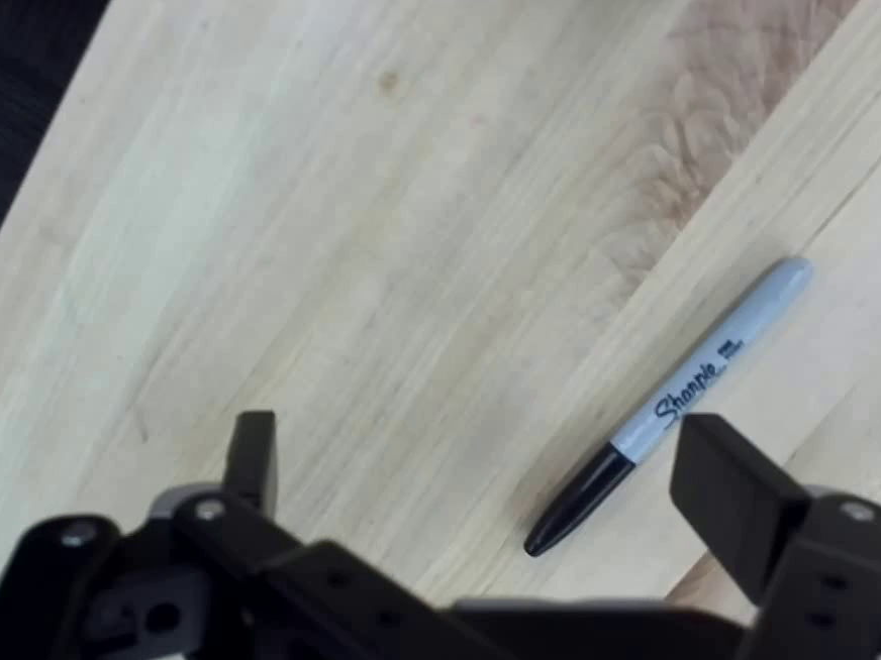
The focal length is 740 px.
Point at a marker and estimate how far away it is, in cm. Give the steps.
Position in the image: (639, 437)
Edges: (528, 551), (807, 260)
Span in pixels = sqrt((807 - 528)^2 + (551 - 260)^2) = 403 px
Physical span ≈ 13.6 cm
Depth = focal length * physical span / span in pixels = 740 * 13.6 / 403 = 25.0 cm
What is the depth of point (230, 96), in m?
0.239
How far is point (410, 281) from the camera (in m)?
0.254
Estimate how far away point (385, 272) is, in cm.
25.4
